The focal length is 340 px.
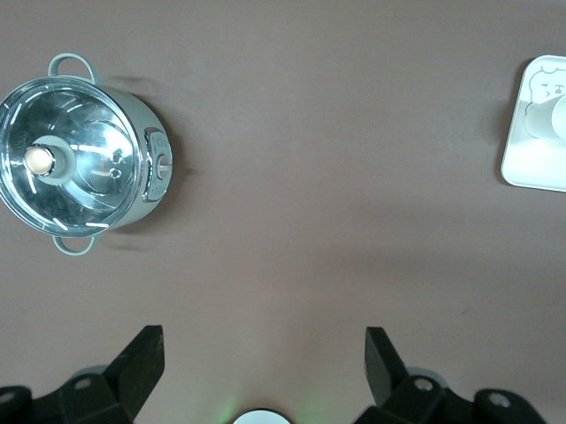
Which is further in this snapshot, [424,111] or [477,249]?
[477,249]

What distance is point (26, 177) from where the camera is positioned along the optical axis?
0.528 m

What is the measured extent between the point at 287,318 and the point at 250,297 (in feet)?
0.281

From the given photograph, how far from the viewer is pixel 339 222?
0.646 metres

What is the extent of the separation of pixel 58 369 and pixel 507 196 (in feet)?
3.189

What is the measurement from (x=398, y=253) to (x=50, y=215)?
1.996ft

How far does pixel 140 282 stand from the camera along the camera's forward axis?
0.686 meters

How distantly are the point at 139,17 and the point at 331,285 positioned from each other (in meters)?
0.601

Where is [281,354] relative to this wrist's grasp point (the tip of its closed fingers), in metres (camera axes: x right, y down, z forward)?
(0.002, 0.222, 0.535)

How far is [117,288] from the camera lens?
691mm

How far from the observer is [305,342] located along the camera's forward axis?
27.24 inches

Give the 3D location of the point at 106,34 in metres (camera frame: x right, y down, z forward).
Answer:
(-0.320, -0.323, 0.606)

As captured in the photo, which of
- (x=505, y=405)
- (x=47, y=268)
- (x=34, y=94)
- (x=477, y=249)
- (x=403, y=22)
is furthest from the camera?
(x=47, y=268)

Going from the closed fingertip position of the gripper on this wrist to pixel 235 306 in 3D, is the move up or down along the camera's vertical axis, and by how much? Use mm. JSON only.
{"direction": "down", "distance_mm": 120}

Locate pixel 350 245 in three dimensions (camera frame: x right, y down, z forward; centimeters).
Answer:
(12.3, 5.6, 65.2)

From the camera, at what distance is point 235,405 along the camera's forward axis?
725 mm

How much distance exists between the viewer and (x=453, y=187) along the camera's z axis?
2.050 feet

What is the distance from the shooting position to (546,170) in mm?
607

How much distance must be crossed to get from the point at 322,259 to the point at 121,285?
40.8 centimetres

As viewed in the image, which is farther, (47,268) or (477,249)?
(47,268)

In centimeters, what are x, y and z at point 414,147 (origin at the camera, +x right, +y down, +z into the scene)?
(23.1, -12.4, 61.5)

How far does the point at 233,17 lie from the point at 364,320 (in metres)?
0.611

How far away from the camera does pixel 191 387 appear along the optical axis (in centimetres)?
72.3

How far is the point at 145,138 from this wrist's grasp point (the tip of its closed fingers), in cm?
45.6

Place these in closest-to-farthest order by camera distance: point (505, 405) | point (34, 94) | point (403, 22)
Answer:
point (505, 405) → point (34, 94) → point (403, 22)

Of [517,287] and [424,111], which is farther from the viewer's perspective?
[517,287]

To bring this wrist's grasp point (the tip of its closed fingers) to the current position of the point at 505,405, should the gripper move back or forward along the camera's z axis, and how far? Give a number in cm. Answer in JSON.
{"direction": "back", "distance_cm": 7.2}
